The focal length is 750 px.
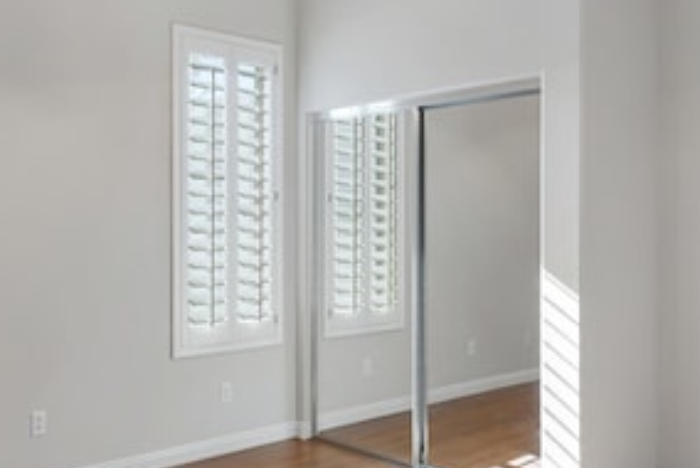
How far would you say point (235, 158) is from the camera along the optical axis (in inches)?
176

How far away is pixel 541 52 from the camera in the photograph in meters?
3.73

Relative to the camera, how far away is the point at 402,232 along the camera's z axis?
14.6 feet

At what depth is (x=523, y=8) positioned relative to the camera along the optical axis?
3.80m

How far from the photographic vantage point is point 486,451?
4233 millimetres

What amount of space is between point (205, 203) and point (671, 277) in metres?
2.47

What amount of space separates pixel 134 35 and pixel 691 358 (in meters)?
3.31

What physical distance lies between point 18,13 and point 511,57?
2426 mm

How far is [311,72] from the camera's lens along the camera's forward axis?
4765 mm

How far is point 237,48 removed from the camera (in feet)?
14.6

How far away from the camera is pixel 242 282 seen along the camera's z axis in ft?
14.8

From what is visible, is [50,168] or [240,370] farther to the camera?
[240,370]

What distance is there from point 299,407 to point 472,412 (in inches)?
44.5

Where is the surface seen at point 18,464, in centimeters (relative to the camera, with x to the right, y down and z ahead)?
(-164, 114, 346)

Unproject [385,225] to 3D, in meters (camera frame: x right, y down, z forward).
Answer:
(0.19, -0.05, 4.57)

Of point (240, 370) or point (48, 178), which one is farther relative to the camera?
point (240, 370)

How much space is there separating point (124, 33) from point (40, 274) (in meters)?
1.38

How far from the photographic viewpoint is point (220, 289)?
173 inches

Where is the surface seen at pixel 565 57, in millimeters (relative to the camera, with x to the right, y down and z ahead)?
(956, -807, 3641)

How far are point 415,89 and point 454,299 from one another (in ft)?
3.88

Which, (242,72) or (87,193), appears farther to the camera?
(242,72)
